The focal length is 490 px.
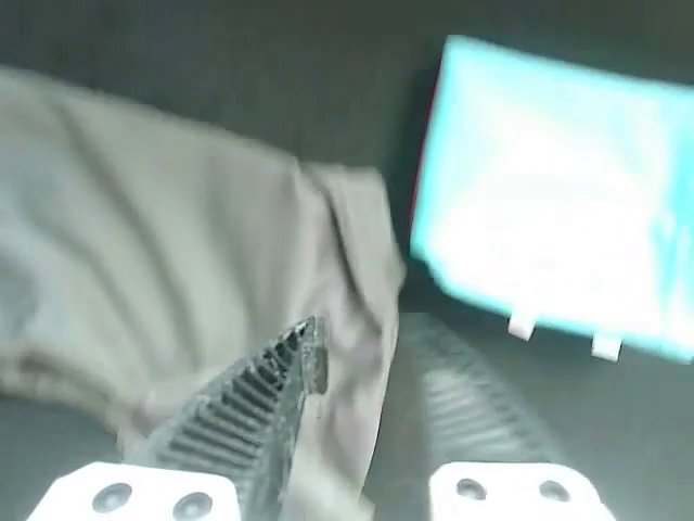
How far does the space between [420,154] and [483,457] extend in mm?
231

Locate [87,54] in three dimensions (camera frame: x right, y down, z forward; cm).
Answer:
(-13.9, -10.9, 27.1)

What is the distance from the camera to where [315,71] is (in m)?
0.291

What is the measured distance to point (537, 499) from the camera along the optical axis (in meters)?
0.074

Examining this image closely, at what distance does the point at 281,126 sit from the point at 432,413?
0.220m

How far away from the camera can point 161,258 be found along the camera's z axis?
0.856 feet

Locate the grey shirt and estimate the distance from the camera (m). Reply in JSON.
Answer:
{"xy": [163, 250], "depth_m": 0.262}

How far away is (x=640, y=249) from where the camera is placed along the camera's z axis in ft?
0.868

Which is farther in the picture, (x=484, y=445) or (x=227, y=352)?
(x=227, y=352)

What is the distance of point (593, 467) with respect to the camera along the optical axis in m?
0.283

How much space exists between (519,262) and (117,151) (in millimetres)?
220

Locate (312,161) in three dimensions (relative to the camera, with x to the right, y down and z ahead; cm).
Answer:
(-1.6, -5.3, 28.3)

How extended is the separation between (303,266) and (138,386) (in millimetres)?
103

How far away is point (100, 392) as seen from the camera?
245mm

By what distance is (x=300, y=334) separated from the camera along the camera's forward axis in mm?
126

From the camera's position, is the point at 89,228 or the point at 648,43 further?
the point at 648,43

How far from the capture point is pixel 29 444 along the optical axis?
0.791 feet
